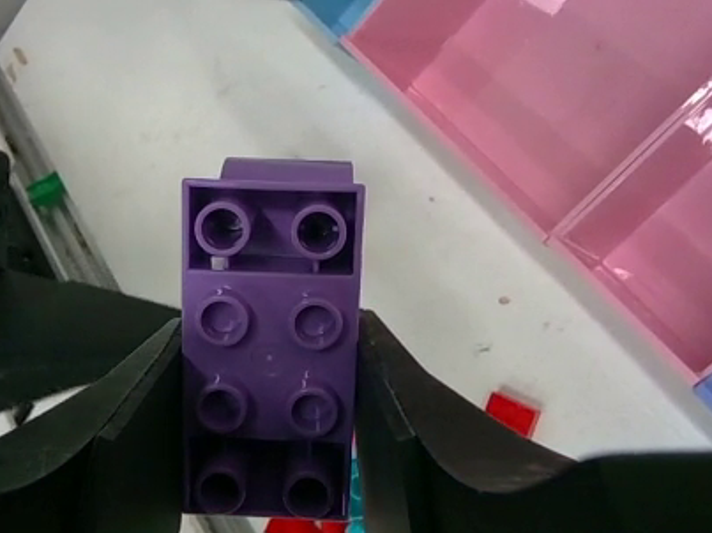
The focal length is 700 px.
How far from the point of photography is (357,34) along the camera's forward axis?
0.35m

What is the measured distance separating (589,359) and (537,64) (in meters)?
0.15

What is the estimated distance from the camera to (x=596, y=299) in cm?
34.6

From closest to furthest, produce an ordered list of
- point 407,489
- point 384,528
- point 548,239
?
point 407,489 → point 384,528 → point 548,239

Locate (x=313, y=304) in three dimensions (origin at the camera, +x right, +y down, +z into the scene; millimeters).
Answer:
(-7, 6, 121)

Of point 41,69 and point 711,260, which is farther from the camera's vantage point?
point 41,69

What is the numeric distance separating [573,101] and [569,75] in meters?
0.01

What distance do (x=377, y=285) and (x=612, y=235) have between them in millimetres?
134

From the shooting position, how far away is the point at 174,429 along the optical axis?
4.53 inches

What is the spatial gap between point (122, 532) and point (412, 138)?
34.7 centimetres

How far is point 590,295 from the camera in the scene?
0.35 metres

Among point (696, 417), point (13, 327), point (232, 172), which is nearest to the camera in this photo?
point (232, 172)

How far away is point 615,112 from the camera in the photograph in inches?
13.76

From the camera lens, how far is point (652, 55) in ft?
1.13

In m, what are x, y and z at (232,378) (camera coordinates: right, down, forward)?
(-0.022, 0.020, 0.124)

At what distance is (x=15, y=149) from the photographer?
60.2 cm

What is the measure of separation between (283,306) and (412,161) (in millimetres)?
294

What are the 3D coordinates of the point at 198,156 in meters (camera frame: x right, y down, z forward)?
(-0.113, -0.079, 0.491)

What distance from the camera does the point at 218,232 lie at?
12.3 centimetres

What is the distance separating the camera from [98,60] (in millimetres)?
565

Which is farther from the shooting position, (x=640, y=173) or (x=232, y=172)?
(x=640, y=173)

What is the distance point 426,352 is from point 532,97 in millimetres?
146

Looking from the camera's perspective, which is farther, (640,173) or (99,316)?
(640,173)
